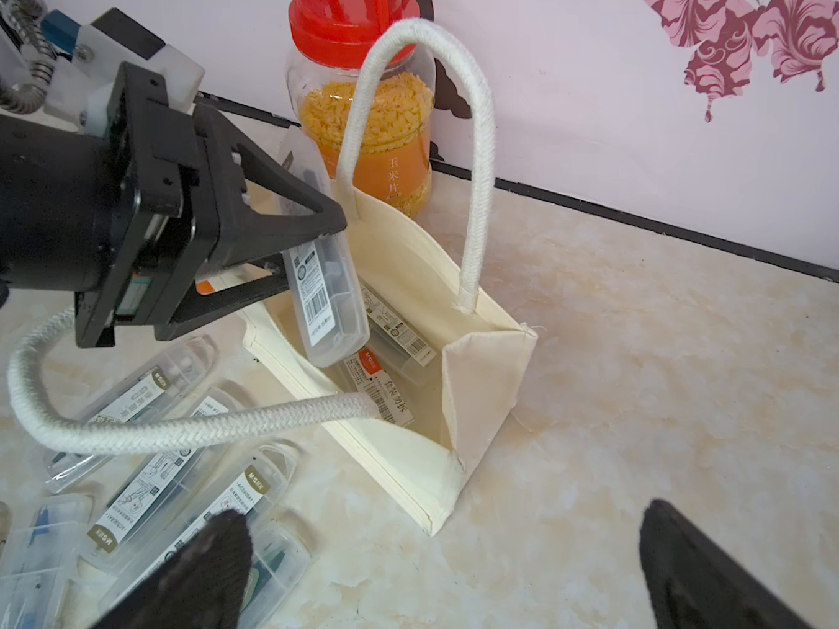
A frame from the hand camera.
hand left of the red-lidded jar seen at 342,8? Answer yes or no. No
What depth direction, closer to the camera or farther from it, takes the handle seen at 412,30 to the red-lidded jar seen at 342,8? Farther
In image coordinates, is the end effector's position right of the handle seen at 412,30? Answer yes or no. Yes
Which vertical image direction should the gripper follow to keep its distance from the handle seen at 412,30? Down
